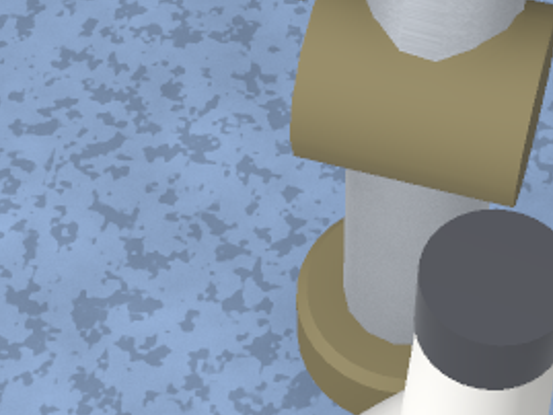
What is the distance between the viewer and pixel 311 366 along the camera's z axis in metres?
0.61

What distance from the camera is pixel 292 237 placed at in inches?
25.79

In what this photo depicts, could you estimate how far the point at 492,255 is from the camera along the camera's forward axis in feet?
0.95

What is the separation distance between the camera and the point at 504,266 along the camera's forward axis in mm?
290

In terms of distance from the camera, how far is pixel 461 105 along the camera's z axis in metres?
0.46

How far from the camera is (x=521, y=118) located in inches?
18.04

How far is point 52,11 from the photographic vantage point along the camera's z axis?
2.390 feet
